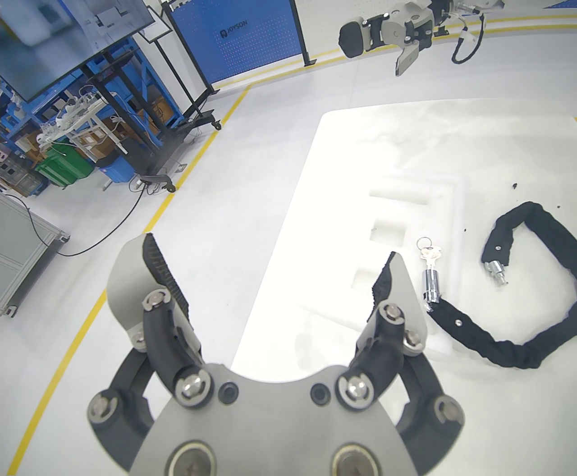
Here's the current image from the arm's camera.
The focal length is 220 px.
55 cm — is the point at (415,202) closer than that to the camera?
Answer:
Yes
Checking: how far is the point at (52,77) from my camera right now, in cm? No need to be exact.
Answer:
It's roughly 120 cm from the lens.
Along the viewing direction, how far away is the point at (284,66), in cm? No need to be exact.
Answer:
Estimated at 272 cm.
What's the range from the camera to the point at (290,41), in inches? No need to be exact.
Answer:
Around 96 in.
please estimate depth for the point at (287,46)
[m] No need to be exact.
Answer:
2.49 m, roughly.
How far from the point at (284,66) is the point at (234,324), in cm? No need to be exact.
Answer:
Somewhere around 319 cm.
